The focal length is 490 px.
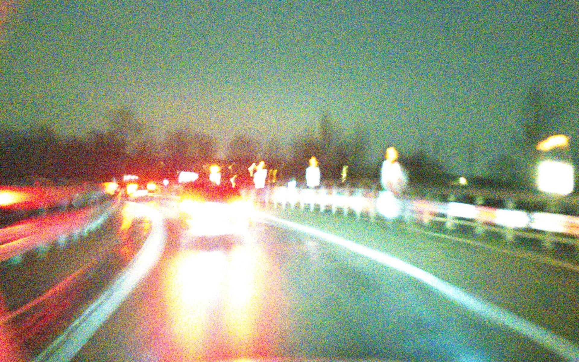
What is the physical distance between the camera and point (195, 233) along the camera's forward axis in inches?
410

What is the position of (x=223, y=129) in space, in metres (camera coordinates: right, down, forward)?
(-5.73, -3.75, 39.56)

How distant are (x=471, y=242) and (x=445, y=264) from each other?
3041 mm

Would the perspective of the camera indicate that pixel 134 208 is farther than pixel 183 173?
No

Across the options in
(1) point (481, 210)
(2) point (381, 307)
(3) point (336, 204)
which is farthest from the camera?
(3) point (336, 204)

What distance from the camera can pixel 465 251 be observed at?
10904 mm

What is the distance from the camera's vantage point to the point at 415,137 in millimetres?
17705

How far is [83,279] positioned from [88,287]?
0.60 meters

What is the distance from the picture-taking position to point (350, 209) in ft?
66.3

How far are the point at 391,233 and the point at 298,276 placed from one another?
7287mm

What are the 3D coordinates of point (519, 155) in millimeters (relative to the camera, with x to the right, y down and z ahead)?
(4732, -449, 10224)

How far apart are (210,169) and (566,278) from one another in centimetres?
3348

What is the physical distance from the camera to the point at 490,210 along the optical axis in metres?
11.6

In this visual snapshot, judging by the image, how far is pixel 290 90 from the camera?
25126 millimetres

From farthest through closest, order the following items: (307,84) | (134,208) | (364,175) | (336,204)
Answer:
(134,208) → (307,84) → (336,204) → (364,175)

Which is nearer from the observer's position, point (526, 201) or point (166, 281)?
point (166, 281)

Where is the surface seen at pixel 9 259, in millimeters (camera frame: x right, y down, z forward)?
(-3576, 972, 6119)

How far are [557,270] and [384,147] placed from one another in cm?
921

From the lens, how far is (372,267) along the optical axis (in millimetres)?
9139

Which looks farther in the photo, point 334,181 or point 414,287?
point 334,181

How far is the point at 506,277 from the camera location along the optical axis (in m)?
8.16

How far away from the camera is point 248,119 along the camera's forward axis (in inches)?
1279

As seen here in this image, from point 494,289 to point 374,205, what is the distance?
11.0m
